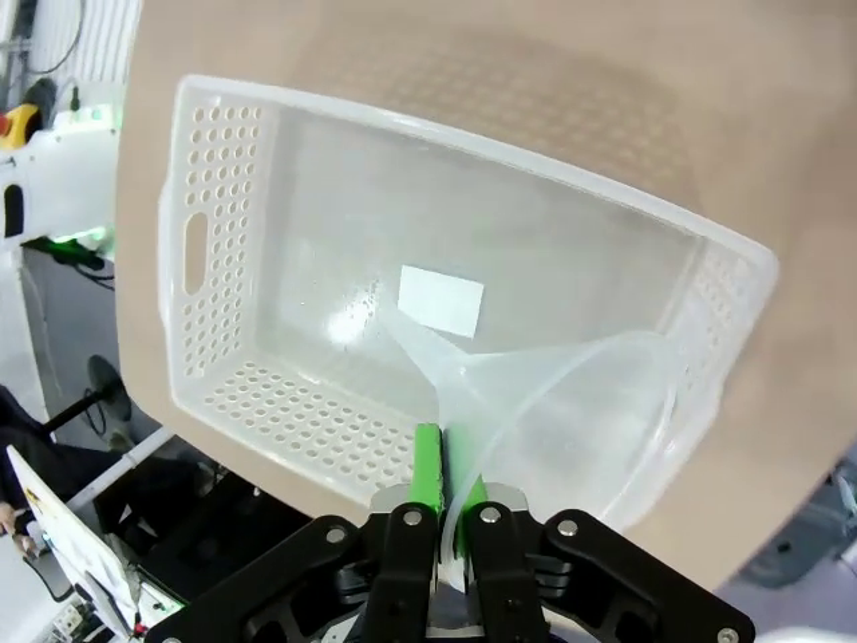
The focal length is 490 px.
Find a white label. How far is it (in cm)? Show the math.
Position in the image: (439, 299)
Endpoints: (400, 292), (478, 311)
Size in pixels = sqrt((478 - 400)^2 + (311 - 292)^2) = 80 px
Physical size ≈ 4.9 cm
Depth = focal length * physical size / size in pixels = 490 * 4.9 / 80 = 30.0 cm
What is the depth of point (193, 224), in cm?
27.9
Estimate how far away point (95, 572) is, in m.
1.170
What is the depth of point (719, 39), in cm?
17.7
